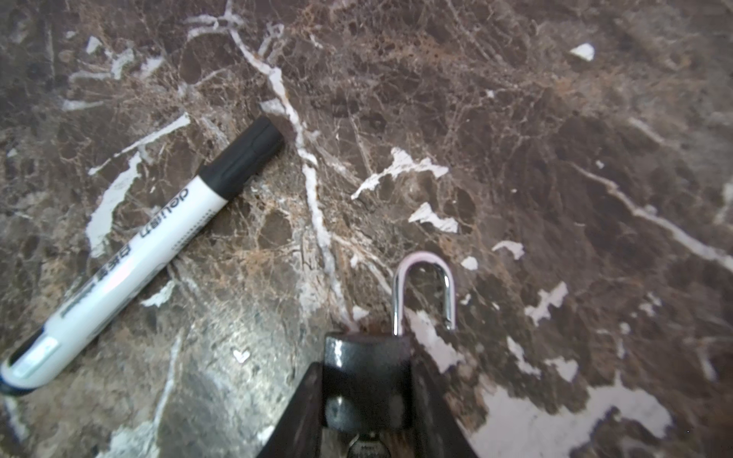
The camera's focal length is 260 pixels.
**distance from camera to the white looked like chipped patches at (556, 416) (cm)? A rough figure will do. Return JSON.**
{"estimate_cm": 10}

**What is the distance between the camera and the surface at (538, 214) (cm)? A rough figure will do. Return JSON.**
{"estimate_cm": 11}

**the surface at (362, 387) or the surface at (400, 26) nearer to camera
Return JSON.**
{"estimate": "surface at (362, 387)"}

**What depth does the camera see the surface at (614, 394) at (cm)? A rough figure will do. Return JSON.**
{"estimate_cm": 10}

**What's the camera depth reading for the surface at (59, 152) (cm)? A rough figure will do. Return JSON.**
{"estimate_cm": 13}

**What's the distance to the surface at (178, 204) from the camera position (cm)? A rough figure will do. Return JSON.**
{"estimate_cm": 11}

